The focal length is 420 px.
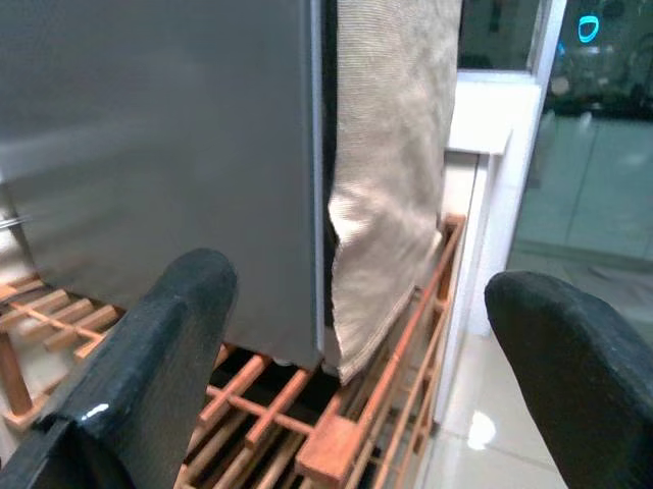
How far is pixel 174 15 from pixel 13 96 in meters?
0.235

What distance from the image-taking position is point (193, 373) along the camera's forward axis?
7.7 cm

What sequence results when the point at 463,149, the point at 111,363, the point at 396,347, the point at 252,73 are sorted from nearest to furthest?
1. the point at 111,363
2. the point at 252,73
3. the point at 396,347
4. the point at 463,149

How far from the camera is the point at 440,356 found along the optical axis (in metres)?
0.865

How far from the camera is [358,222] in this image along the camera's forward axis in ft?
0.993

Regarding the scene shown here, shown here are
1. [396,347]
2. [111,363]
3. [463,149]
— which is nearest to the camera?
[111,363]

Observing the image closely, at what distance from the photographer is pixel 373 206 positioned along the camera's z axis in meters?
0.312

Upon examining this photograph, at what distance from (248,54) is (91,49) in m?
0.160

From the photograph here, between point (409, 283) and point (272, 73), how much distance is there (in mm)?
265

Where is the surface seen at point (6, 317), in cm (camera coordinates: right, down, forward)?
(-38.1, 7.6, 48.7)

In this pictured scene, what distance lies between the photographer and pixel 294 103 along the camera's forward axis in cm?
27.4

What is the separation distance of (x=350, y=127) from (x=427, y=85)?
146 mm

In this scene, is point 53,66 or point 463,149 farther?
point 463,149

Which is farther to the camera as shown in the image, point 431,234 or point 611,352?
point 431,234

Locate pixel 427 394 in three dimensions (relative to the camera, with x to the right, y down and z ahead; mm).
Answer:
(192, 285, 830)

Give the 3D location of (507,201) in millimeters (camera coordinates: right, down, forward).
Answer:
(487, -140, 1140)

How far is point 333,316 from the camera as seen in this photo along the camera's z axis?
0.328 m

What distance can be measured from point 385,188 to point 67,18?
297 millimetres

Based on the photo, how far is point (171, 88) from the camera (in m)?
0.317

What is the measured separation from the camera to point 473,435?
99.9 cm

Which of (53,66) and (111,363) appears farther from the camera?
(53,66)

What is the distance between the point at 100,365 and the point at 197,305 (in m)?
0.021

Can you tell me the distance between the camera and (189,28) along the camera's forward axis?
29.0 cm
